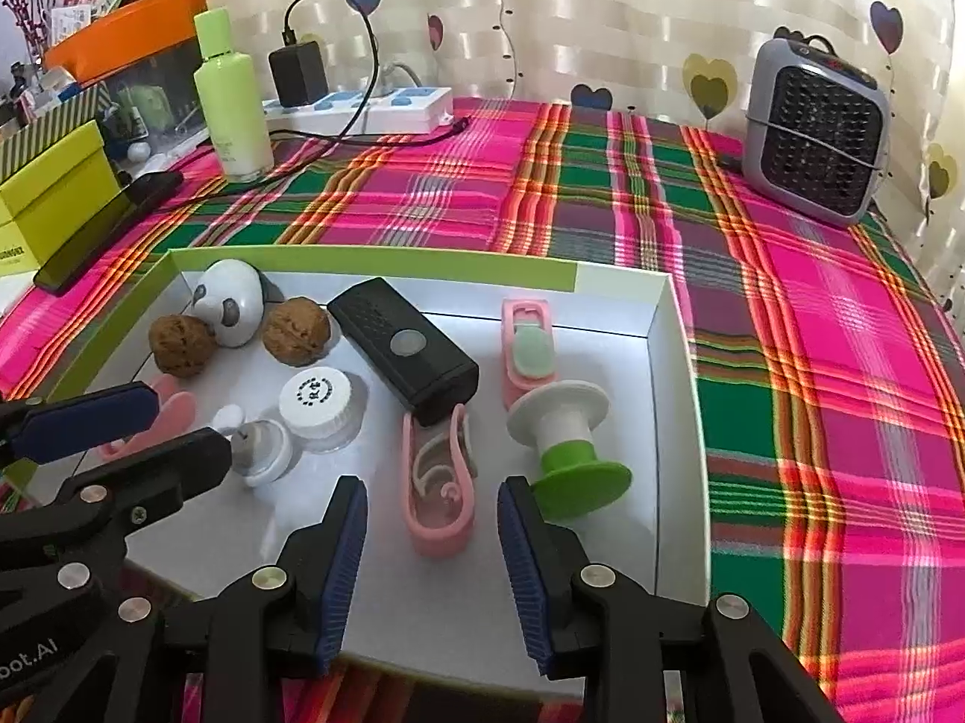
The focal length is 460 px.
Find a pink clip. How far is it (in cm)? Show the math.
Location: (437, 519)
Endpoints: (403, 485), (472, 479)
Size in the image = √((472 - 403)² + (485 - 479)²) = 69 px
Actual size ≈ 2.1 cm
Depth = focal length · actual size / size in the image = 460 · 2.1 / 69 = 14.0 cm
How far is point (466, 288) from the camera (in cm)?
18.6
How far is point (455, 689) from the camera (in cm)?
10.7
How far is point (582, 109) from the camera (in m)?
0.389
